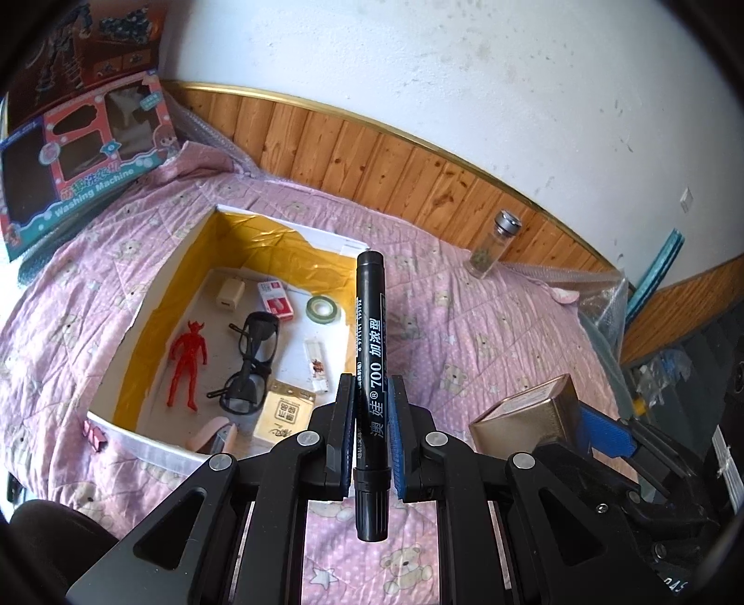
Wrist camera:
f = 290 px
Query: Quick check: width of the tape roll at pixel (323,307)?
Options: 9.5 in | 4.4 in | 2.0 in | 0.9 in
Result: 2.0 in
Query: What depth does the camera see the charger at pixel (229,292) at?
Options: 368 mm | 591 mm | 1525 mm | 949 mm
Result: 368 mm
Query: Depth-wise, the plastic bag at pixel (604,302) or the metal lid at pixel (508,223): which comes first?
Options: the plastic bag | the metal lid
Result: the metal lid
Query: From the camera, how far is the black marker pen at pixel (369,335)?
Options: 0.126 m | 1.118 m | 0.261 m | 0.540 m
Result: 0.126 m
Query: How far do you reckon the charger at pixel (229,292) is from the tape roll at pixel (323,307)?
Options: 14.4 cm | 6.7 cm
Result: 14.4 cm
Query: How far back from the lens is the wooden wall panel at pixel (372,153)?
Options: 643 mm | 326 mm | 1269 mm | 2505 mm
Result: 643 mm
